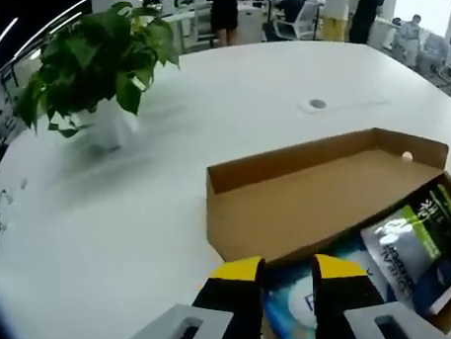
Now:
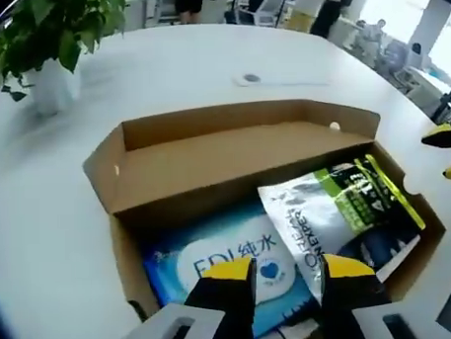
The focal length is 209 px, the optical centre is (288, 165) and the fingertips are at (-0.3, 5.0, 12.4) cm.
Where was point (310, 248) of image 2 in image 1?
[401, 277]
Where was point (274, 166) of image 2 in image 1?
[374, 212]
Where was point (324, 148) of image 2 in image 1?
[407, 188]
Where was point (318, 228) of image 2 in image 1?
[406, 260]
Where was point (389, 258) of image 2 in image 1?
out of view
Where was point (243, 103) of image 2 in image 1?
[319, 139]
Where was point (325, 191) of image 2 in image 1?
[409, 225]
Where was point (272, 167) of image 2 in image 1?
[373, 213]
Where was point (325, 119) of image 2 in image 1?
[396, 147]
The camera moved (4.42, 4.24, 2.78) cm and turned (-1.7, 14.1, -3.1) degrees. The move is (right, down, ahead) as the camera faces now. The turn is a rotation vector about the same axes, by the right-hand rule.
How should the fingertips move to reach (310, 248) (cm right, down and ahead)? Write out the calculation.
Match in image 1: (401, 277)
Lens distortion: too large to triangulate
Depth by eye ~ 15.8 cm
Right of the camera ~ 1.8 cm
Down from the camera ~ 6.7 cm
From the fingertips = (right, down, depth) - fingertips = (1.8, 6.7, 15.8) - (-0.3, 5.0, 12.4) = (2.1, 1.7, 3.4) cm
Between the fingers? no
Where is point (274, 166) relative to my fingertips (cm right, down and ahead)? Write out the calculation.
Match in image 1: (374, 212)
Lens distortion: too large to triangulate
Depth by eye ~ 17.7 cm
Right of the camera = (x - centre x) * depth / focal length = (274 - 288) * 17.7 / 209 = -1.2 cm
Down from the camera = (y - centre y) * depth / focal length = (166 - 165) * 17.7 / 209 = 0.1 cm
From the fingertips = (right, down, depth) - fingertips = (-1.2, 0.1, 17.7) - (-0.3, 5.0, 12.4) = (-0.9, -4.9, 5.3) cm
Between the fingers? no
